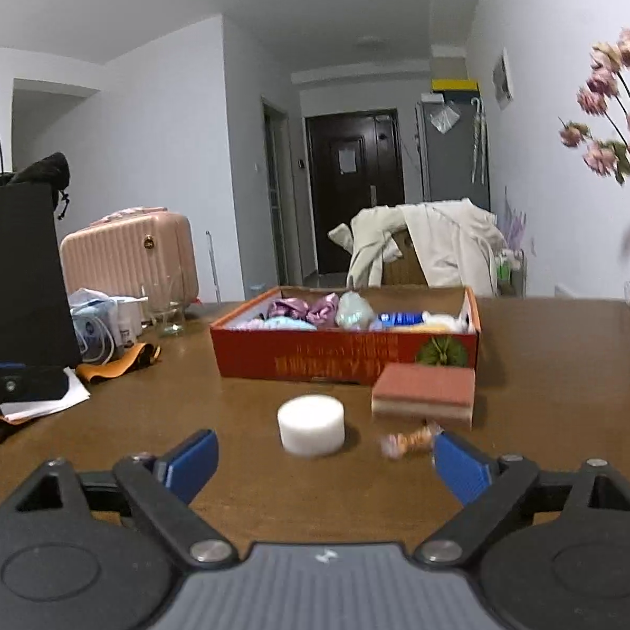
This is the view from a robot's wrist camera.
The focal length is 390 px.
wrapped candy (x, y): 408,440
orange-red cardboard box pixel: 342,361
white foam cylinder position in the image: 311,423
